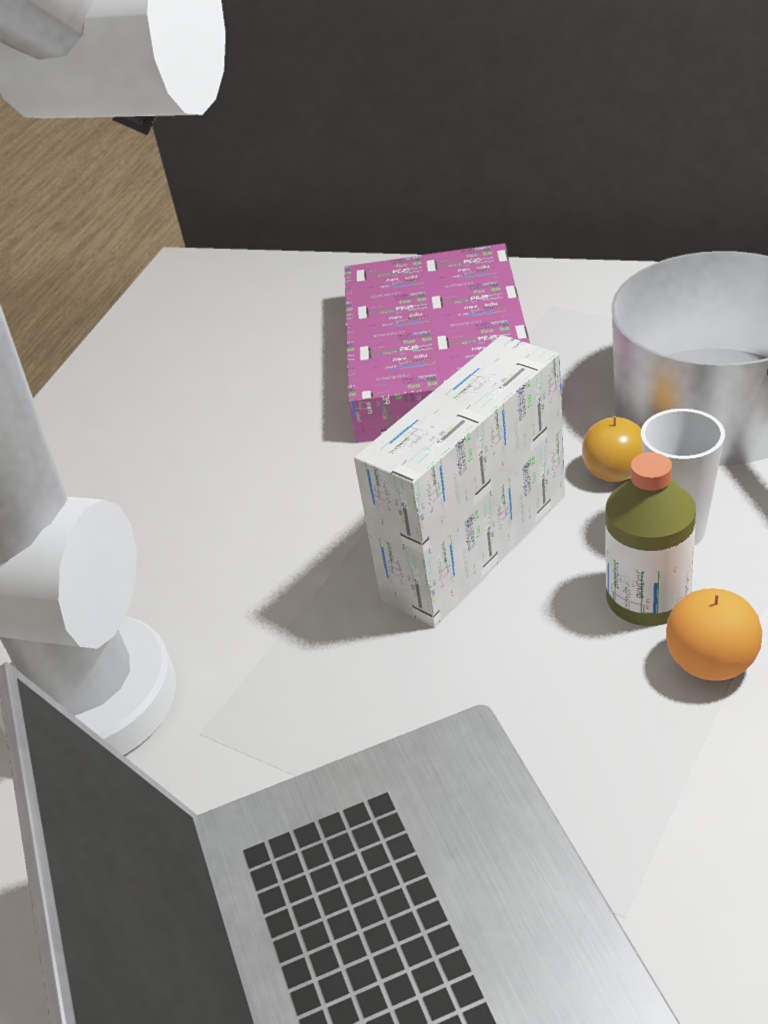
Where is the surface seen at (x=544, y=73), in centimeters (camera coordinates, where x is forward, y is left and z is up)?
(133.1, -18.7, 51.0)

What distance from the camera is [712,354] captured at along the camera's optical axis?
1202 millimetres

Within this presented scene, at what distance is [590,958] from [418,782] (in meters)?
0.177

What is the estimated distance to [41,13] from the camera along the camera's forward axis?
67.2 cm

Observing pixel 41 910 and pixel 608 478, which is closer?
pixel 41 910

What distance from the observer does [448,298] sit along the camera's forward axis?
1262mm

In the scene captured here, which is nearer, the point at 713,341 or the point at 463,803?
the point at 463,803

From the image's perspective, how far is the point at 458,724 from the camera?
87.1 centimetres

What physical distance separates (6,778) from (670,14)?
3.374ft

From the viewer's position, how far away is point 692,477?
3.068 feet

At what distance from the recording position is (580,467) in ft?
3.604

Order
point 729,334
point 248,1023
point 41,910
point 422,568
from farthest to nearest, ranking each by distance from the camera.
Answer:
point 729,334, point 422,568, point 248,1023, point 41,910

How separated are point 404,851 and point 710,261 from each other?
678mm

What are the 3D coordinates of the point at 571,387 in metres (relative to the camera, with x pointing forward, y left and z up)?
(1.198, -0.196, 0.130)

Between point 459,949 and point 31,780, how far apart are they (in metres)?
0.296

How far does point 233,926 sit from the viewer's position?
2.523 feet

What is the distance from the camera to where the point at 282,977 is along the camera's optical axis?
737mm
